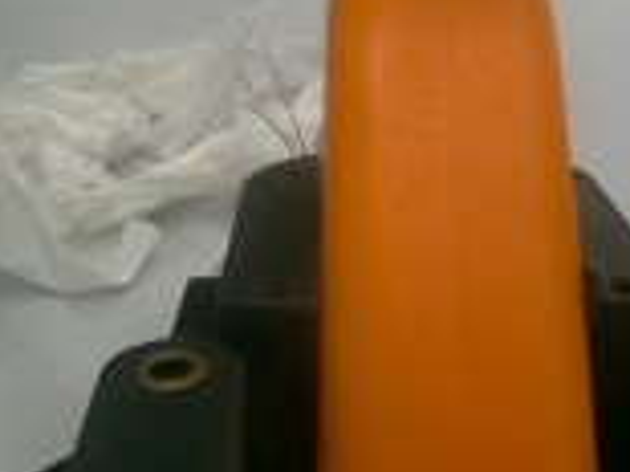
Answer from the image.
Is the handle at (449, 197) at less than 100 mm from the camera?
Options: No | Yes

Yes

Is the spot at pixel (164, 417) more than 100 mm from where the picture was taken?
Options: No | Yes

No

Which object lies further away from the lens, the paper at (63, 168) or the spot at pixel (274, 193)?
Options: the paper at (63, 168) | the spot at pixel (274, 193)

the paper at (63, 168)

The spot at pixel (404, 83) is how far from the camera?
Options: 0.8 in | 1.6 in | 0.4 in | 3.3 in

3.3 in

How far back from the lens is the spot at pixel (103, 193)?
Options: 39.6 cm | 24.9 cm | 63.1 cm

24.9 cm

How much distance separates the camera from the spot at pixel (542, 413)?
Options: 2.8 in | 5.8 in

2.8 in

